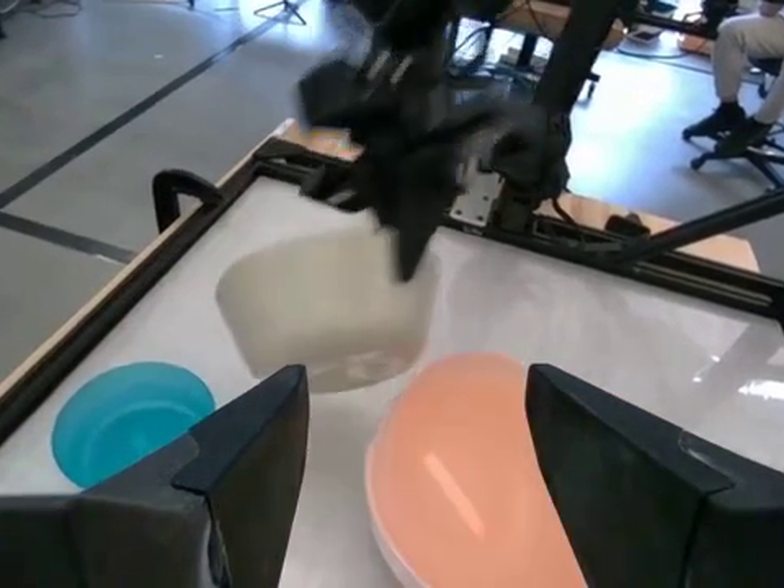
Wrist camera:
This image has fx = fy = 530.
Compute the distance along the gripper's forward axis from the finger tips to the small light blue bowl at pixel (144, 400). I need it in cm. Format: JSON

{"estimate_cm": 29.0}

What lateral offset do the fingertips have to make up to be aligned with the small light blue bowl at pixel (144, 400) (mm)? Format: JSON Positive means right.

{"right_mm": -200}

